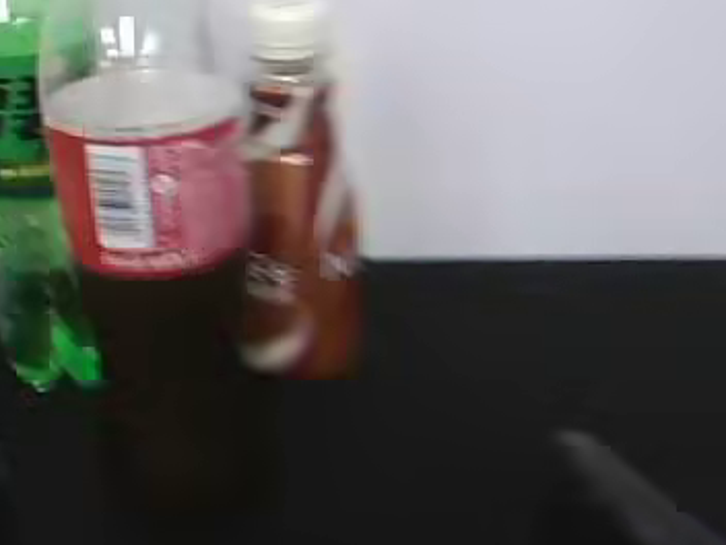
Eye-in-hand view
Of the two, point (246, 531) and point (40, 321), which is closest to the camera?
point (246, 531)

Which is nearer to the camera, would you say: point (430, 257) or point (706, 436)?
point (706, 436)

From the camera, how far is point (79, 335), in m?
0.521 metres

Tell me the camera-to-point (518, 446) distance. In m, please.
0.495 metres

